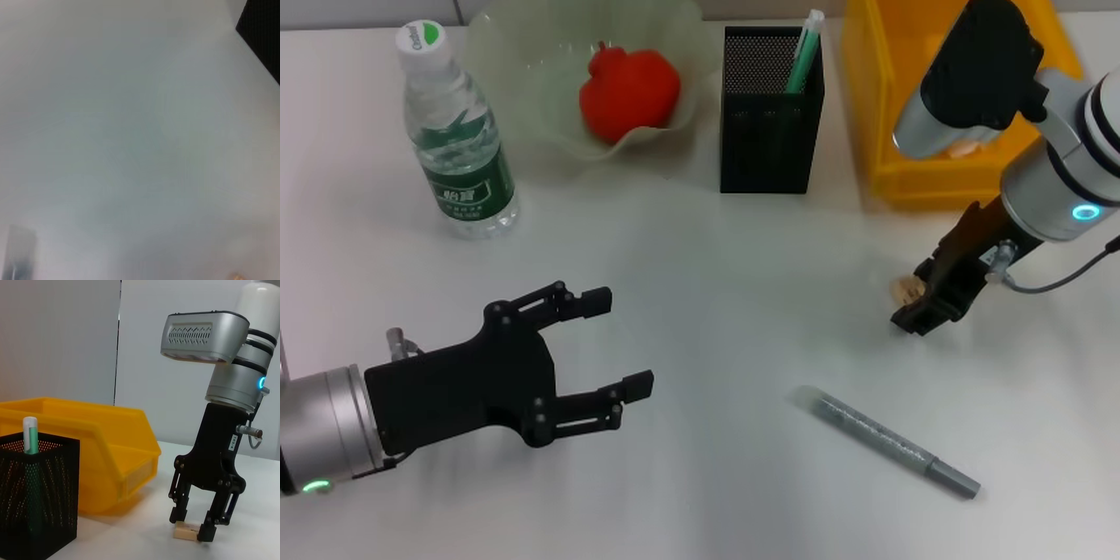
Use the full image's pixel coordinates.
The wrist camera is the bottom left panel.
The physical length of the small beige eraser at pixel (185, 532) comes to roughly 2.7 cm.
The small beige eraser at pixel (185, 532) has a width of 1.9 cm.
The distance between the lens and the yellow bin at pixel (101, 449) is 41.7 cm.
Measured in 3D, the distance from the yellow bin at pixel (101, 449) to the small beige eraser at pixel (185, 532) is 13.4 cm.
